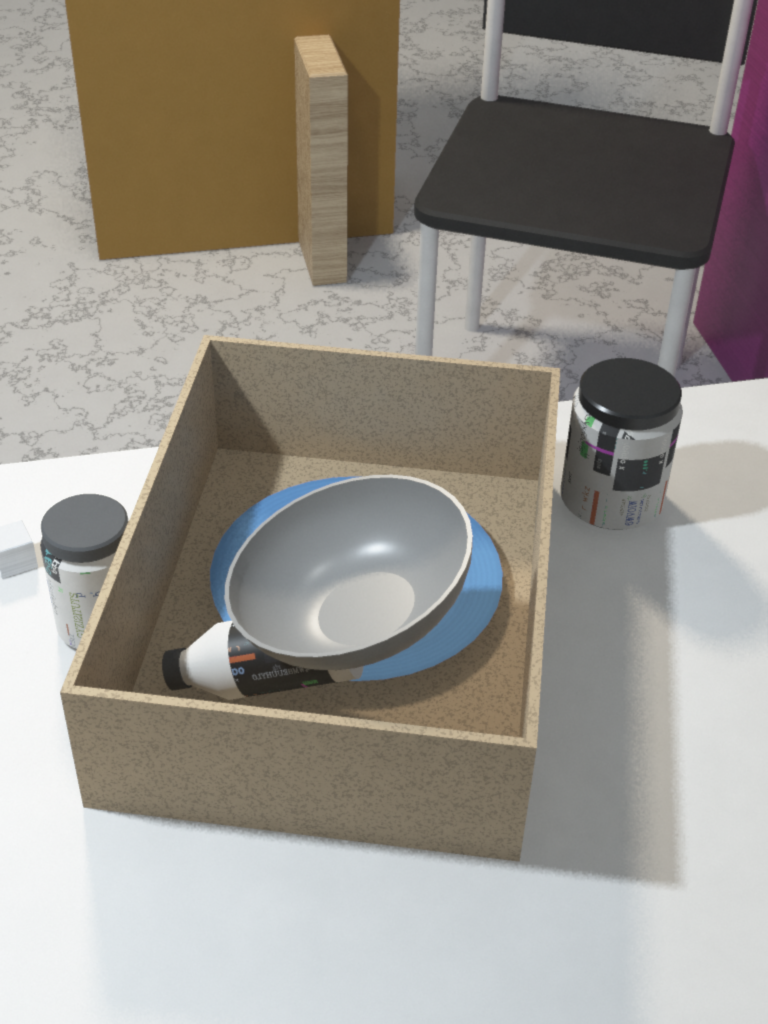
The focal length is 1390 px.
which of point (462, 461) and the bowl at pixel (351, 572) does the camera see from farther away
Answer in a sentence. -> Between the bowl at pixel (351, 572) and point (462, 461), the one that lies farther from the camera is point (462, 461).
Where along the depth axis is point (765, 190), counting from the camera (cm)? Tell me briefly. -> Point (765, 190) has a depth from the camera of 228.4 cm.
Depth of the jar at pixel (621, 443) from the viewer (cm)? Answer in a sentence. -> The picture puts the jar at pixel (621, 443) at a depth of 110.7 cm.
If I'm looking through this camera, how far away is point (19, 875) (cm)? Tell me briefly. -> In camera coordinates, point (19, 875) has a depth of 91.0 cm.
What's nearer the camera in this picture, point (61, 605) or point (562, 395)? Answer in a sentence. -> Weighing point (61, 605) against point (562, 395) for camera distance, the nearer is point (61, 605).
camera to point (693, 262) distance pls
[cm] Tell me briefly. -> In camera coordinates, point (693, 262) has a depth of 196.2 cm.
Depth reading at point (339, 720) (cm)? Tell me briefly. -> Point (339, 720) is at a depth of 85.9 cm.
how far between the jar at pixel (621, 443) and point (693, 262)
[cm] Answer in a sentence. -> Measured in 3D, the distance from the jar at pixel (621, 443) to point (693, 262) is 94.0 cm.
